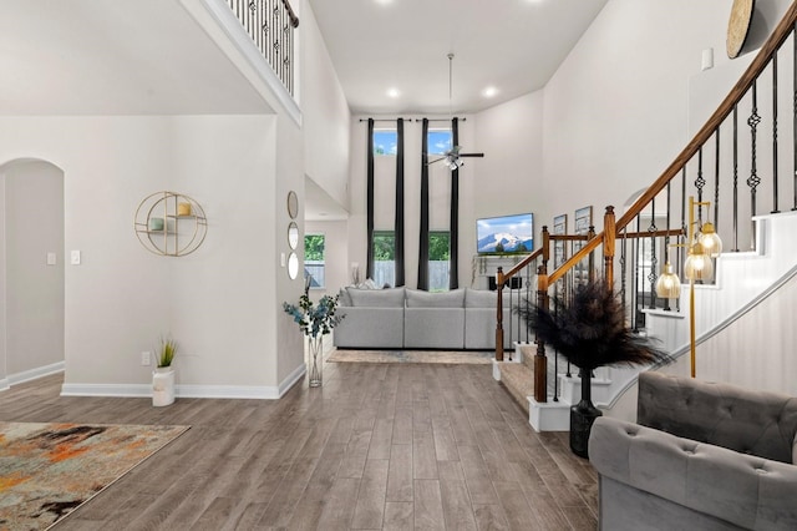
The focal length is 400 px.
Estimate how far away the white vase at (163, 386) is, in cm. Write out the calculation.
Edge pixels: (163, 367), (163, 406)
Actual size ≈ 35.8 cm
Apparent size = 406 - 367 = 39 px
Depth = focal length × actual size / apparent size = 400 × 35.8 / 39 = 367.2 cm
